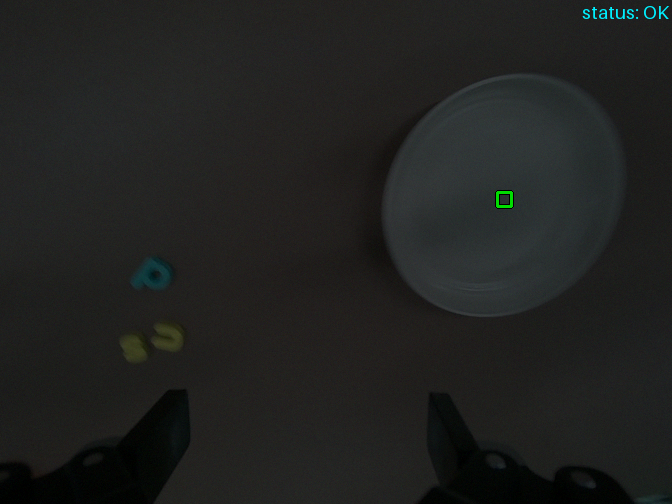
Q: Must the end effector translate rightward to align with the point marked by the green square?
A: yes
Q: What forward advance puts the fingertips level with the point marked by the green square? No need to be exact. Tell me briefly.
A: Estimated 19 cm.
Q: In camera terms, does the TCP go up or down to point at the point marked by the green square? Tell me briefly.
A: Up, in its own frame.
